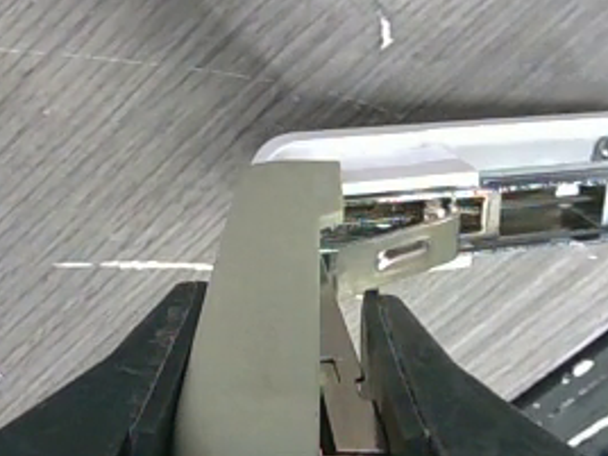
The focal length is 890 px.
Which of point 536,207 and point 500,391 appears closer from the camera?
point 536,207

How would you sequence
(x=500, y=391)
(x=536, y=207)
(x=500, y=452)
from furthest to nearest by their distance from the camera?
(x=500, y=391)
(x=536, y=207)
(x=500, y=452)

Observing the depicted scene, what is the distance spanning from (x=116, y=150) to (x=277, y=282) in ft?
0.32

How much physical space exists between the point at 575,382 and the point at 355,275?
0.13m

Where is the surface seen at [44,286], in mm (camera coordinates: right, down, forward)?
(-65, 15, 223)

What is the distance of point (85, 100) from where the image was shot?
0.20 meters

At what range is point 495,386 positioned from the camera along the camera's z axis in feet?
0.86

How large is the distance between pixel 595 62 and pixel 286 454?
156mm

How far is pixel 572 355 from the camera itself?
26.2 cm

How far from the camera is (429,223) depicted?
0.576ft

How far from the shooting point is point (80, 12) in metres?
0.19

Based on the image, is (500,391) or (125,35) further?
(500,391)

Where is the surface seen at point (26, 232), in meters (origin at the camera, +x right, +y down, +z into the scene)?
(-0.067, 0.001, 0.215)

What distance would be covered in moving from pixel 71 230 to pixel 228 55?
0.06 m

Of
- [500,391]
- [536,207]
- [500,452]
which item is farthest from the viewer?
[500,391]

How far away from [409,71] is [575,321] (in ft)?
0.31

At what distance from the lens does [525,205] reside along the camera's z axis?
0.635ft

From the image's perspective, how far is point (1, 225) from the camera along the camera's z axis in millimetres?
213

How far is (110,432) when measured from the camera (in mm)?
85

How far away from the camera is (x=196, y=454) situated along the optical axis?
0.303 feet

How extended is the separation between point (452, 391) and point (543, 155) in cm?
12.2

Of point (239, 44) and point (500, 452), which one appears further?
point (239, 44)

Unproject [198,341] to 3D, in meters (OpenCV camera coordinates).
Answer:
(-0.013, 0.014, 0.109)
